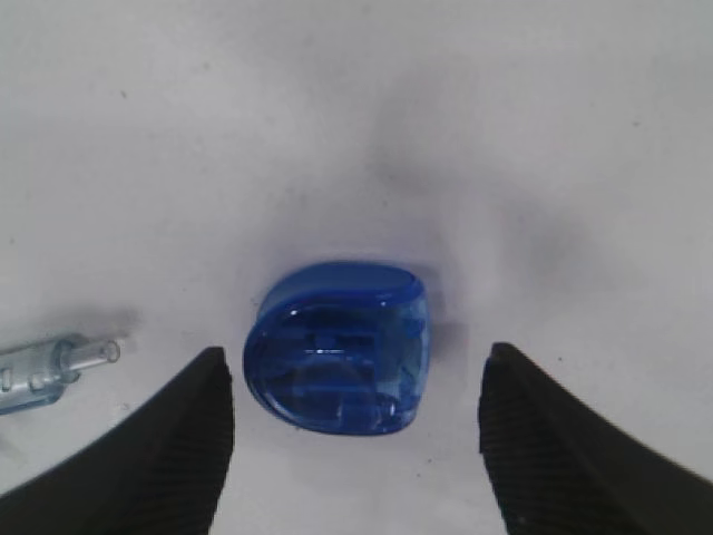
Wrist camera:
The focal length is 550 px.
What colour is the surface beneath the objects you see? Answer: The surface is a greyish white.
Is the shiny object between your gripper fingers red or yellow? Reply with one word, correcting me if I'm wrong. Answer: Blue
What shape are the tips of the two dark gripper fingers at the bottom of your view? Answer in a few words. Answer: Rounded and tapered.
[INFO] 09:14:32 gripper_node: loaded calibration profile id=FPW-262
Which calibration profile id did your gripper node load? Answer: The gripper node loaded calibration profile FPW-262.
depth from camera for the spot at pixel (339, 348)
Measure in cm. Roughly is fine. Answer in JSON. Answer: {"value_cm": 12}
